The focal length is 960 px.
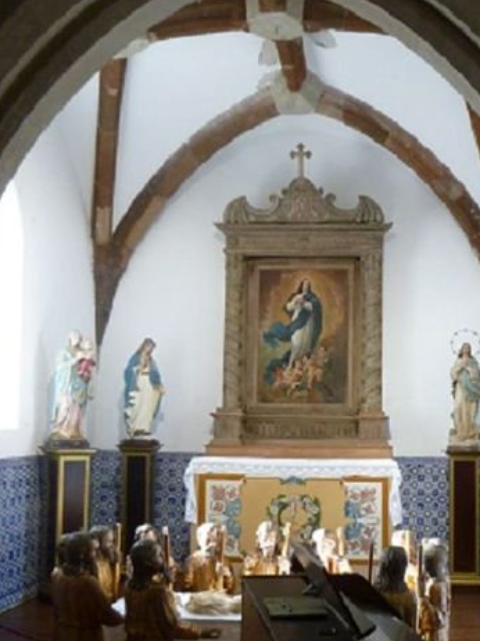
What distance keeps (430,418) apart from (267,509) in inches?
87.1

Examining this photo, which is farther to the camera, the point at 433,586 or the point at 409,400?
the point at 409,400

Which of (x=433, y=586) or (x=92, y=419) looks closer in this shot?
(x=433, y=586)

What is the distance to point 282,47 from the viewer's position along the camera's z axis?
952 centimetres

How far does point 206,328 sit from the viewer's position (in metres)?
11.2

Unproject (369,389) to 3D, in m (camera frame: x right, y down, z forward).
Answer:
(1.43, 0.76, 10.58)

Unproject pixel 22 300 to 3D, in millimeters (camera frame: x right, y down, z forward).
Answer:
(-2056, -189, 9320)

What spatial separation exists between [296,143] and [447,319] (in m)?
2.74

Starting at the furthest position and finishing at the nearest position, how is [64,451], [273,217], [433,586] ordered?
[273,217]
[64,451]
[433,586]

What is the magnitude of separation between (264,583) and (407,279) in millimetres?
7746

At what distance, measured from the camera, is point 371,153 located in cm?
1119

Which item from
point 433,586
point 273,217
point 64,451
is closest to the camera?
point 433,586

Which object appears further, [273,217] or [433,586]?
[273,217]

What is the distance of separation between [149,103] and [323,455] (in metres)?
4.25

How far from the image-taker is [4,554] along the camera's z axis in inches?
343

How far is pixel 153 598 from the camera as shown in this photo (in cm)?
589

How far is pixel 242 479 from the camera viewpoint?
9.91 meters

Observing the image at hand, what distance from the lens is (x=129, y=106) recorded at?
1062 cm

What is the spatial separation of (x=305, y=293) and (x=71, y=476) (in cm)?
334

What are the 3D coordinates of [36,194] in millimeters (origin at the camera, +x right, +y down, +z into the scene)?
(-1986, -1229, 9632)

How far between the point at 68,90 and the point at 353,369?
6637 millimetres

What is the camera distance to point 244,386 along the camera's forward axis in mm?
10893

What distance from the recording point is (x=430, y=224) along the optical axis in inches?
428
